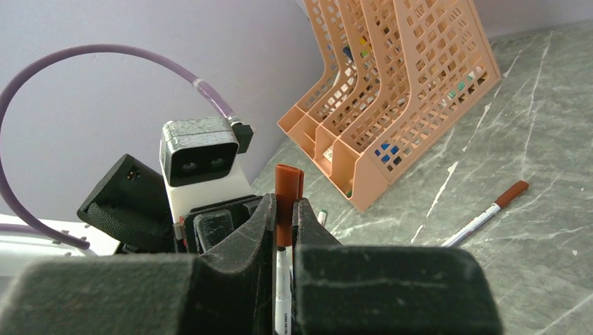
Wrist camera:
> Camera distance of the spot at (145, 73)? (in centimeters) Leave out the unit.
67.1
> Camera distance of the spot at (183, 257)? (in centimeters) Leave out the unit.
4.2
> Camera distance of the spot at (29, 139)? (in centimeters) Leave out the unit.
58.3
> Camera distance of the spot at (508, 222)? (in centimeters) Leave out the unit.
35.7
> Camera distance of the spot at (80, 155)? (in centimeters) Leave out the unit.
63.0
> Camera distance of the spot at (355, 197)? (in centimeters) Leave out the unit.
49.5
